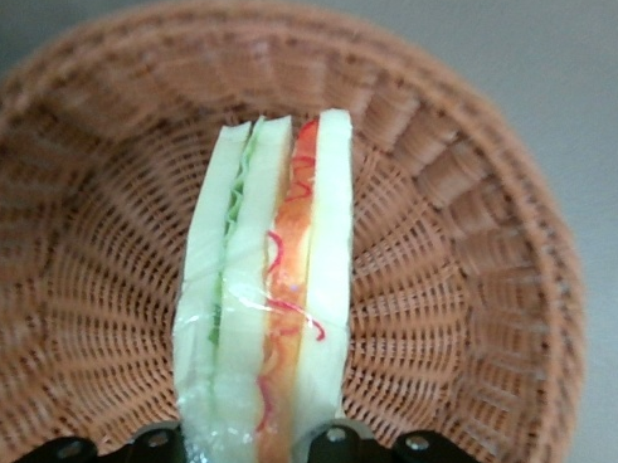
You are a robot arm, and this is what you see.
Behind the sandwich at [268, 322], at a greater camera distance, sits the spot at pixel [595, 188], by 0.12 meters.
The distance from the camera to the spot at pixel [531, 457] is 0.20 meters.
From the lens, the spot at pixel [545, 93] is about 0.24 meters away.
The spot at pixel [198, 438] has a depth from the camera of 0.12 meters.
